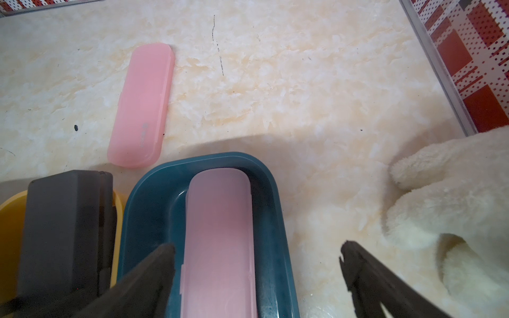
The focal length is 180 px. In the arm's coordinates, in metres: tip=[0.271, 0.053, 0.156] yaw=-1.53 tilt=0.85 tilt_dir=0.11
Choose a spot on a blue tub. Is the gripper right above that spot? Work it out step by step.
Blue tub: pixel (143, 215)
Going straight down, the gripper lands at: (268, 245)
Error right in the image ~ -0.147 m
Error up in the image ~ 0.030 m
Image right, in the arm's axes = (cos(yaw), sin(yaw)) = (cos(-1.53), sin(-1.53)) = (0.041, -0.999)
Image up, in the arm's axes = (-sin(yaw), cos(yaw)) = (0.999, 0.041)
Move = error right * image right + error up * image up = -0.147 * (0.041, -0.999) + 0.030 * (0.999, 0.041) = (0.024, 0.148) m
Goal = tip + move = (0.271, 0.053) + (0.024, 0.148) = (0.295, 0.201) m
Length of the move = sqrt(0.024**2 + 0.148**2) = 0.150 m
Lined up (within 0.02 m)? 0.150 >= 0.02, so no
